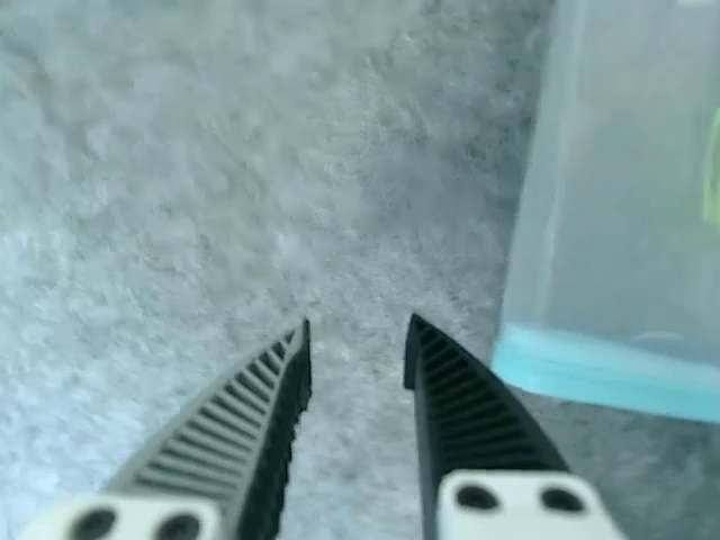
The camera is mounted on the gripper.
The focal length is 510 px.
1. The spot at pixel column 700, row 502 or the spot at pixel column 123, row 343, which one's closer?
spot at pixel column 700, row 502
2. I want to know how far the spot at pixel column 412, row 412 is from the camera. (Unit: m) Digits only.
0.188
3. Let me know whether the spot at pixel column 132, row 20 is farther from the camera than 0.11 meters. Reply YES or NO.
YES
4. the depth at the spot at pixel column 403, row 422? (Unit: m) Digits only.
0.188
5. Camera-to-spot at pixel column 327, row 288 range? (Unit: m) Digits only.
0.190
6. I'd like the distance from the camera to the spot at pixel column 59, row 185. (Unit: m) Digits only.
0.206
7. How much is the distance from the spot at pixel column 123, row 343 to the spot at pixel column 412, row 412? (Unit: m) Digits only.
0.119
